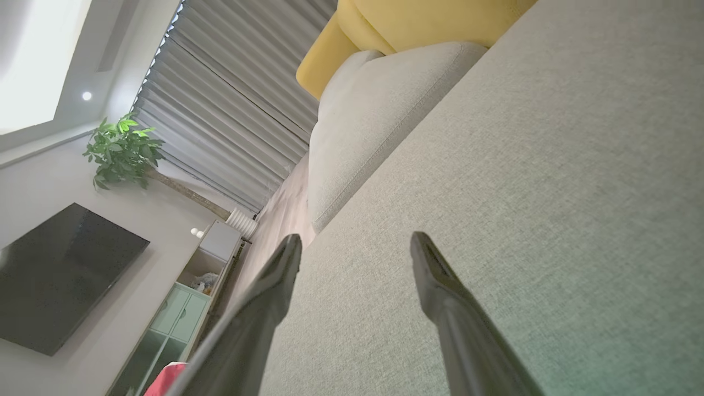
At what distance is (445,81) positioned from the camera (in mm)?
545

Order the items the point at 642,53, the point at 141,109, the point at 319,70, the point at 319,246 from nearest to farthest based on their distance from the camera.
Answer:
the point at 642,53
the point at 319,246
the point at 319,70
the point at 141,109

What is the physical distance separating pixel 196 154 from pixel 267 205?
1187mm

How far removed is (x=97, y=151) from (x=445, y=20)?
350.3cm

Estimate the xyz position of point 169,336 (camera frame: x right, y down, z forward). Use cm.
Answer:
(-134.2, 85.5, 195.1)

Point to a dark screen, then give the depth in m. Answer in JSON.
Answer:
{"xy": [54, 274], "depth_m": 1.910}

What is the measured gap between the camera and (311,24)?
10.094ft

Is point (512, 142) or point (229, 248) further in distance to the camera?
point (229, 248)

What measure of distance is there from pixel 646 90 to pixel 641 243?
0.101m

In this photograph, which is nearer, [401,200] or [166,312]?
[401,200]

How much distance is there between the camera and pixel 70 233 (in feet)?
7.128

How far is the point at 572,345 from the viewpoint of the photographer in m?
0.119

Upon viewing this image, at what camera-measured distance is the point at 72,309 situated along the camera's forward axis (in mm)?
1847

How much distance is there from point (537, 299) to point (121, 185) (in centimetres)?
387.6

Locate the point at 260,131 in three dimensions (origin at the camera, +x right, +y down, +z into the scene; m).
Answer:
(-1.236, -1.191, 3.638)

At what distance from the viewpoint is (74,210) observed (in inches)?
91.34

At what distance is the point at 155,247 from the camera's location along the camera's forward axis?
2.727 meters

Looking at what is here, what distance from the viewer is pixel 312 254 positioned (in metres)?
0.424
